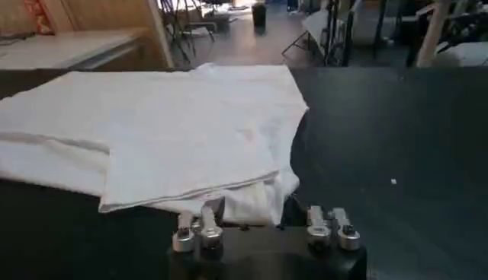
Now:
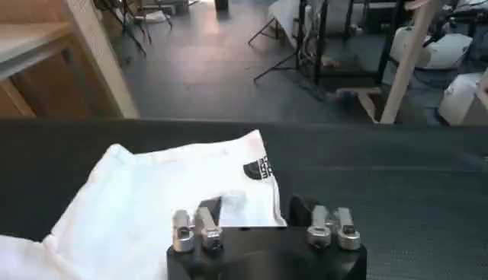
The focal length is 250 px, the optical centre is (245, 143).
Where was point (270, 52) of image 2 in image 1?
[302, 61]
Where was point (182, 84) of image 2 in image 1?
hidden
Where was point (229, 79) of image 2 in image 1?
hidden
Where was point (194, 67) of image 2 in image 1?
hidden
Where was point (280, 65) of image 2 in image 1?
hidden
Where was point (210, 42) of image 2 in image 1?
[247, 53]
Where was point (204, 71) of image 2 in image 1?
hidden
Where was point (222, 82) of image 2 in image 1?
hidden
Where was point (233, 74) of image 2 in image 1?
hidden
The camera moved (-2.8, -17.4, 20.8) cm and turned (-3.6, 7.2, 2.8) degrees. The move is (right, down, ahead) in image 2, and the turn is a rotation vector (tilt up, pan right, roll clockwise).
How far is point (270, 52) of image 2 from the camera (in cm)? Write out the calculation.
Same point in image 1: (302, 61)
Lens distortion: small
Corrected for the turn = (302, 61) rotated by (3.6, -7.2, -2.8) degrees = (266, 43)
Disparity in y = 43 − 52 = -9 px, too small to triangulate
Depth by eye ≈ 251.0 cm
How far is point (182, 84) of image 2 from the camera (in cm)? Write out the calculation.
Same point in image 1: hidden, so can't triangulate
Depth by eye ≈ 214.0 cm
